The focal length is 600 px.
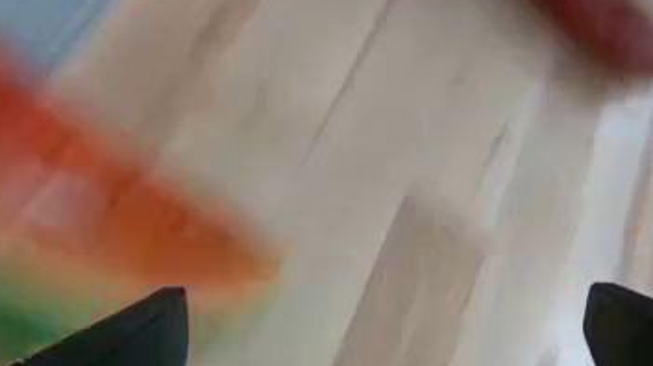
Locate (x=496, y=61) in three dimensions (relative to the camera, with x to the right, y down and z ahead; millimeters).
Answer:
(84, -59, 297)

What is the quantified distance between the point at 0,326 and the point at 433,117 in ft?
0.607

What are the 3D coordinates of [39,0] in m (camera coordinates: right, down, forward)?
(-0.092, -0.058, 0.195)

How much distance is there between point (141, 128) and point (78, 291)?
57 mm

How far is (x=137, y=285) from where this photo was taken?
18.7 cm

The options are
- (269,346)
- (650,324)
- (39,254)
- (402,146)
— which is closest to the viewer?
(650,324)

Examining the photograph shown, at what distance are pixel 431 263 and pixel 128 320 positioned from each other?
0.172m

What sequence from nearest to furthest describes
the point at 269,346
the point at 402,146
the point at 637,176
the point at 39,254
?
the point at 39,254 → the point at 269,346 → the point at 402,146 → the point at 637,176

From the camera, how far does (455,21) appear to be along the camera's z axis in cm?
29.1

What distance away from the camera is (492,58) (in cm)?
29.7

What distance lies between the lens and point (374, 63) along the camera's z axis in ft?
0.850

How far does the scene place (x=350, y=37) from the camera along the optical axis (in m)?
0.256

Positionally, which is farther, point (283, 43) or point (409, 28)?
point (409, 28)

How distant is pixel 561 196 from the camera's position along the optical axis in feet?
0.966

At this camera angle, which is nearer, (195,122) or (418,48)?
(195,122)

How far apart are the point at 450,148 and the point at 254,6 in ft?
0.340

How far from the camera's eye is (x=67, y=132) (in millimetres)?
189

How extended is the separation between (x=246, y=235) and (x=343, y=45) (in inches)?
3.72

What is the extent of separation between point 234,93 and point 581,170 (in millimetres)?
188

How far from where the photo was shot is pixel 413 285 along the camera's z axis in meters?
0.237

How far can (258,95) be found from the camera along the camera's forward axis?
227mm

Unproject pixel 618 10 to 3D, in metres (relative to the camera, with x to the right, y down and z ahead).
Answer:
(0.166, -0.098, 0.341)

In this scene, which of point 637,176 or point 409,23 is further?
point 637,176
